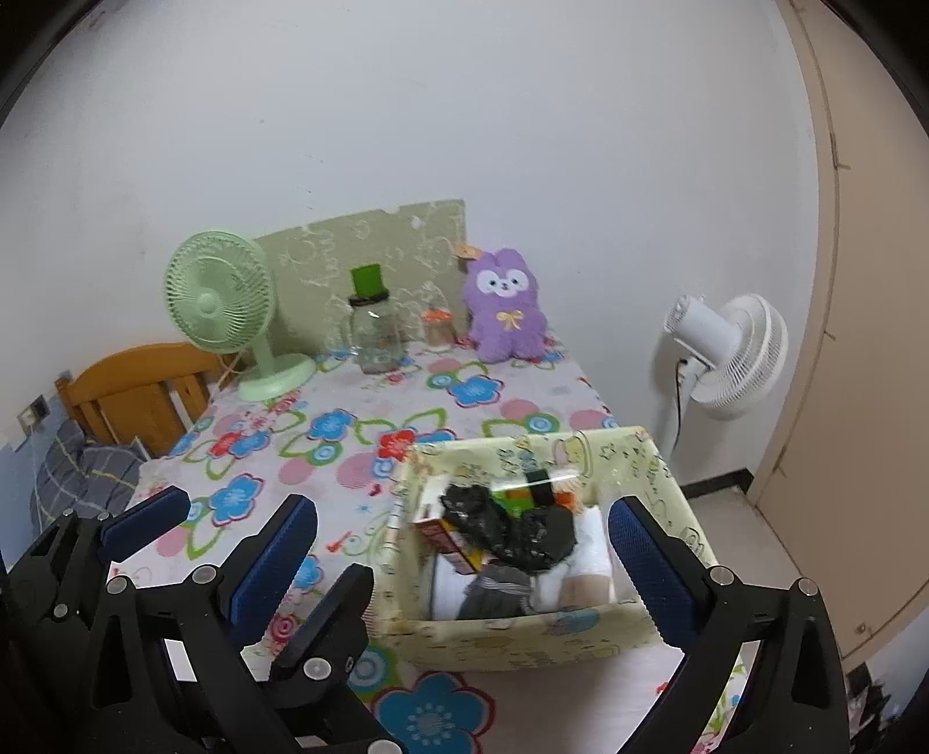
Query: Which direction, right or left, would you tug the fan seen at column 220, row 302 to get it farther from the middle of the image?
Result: left
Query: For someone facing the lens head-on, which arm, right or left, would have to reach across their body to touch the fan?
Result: left
